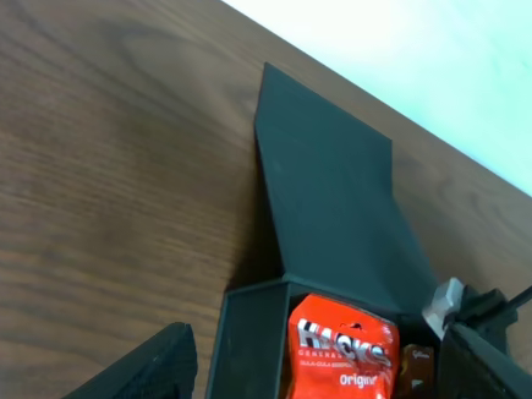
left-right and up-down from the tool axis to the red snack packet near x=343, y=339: 2.1 centimetres to the right and 14.6 centimetres down
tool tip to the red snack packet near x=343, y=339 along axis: 14.8 centimetres
